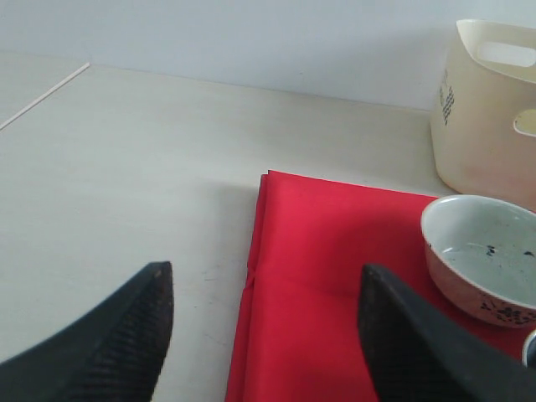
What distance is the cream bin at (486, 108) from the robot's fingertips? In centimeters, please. about 36.9 centimeters
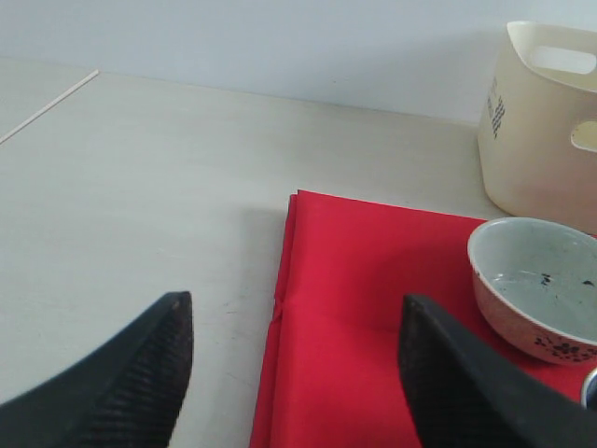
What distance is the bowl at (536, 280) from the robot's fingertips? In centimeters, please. about 30.9 centimeters
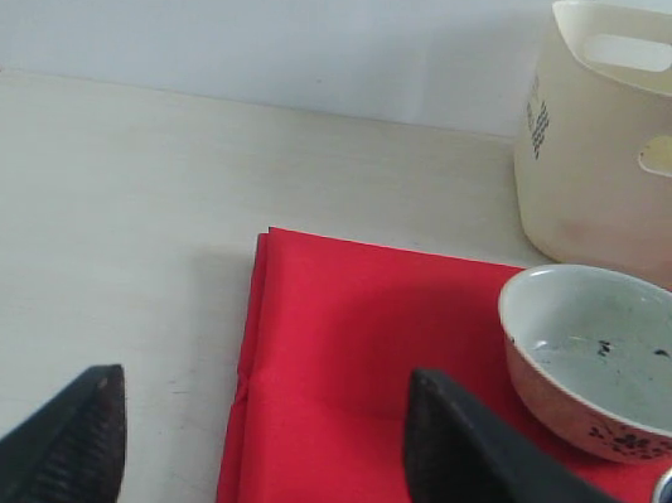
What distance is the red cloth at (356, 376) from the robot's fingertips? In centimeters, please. about 23.3 centimeters
